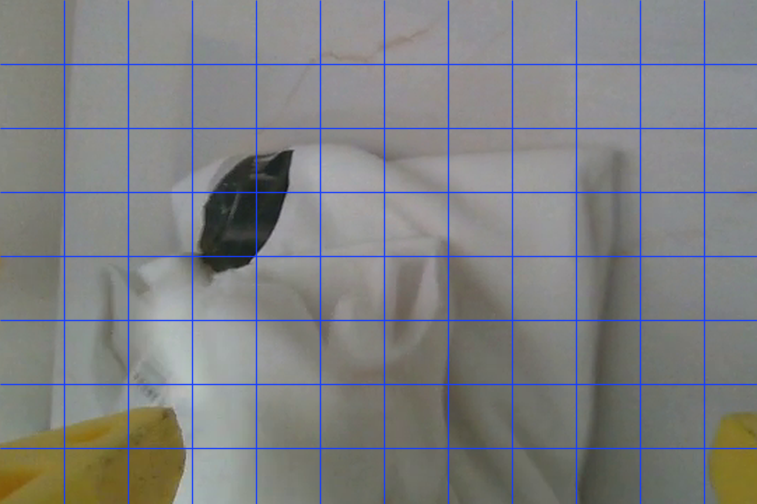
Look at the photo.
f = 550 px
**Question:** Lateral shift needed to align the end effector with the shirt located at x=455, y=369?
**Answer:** 3 millimetres right.

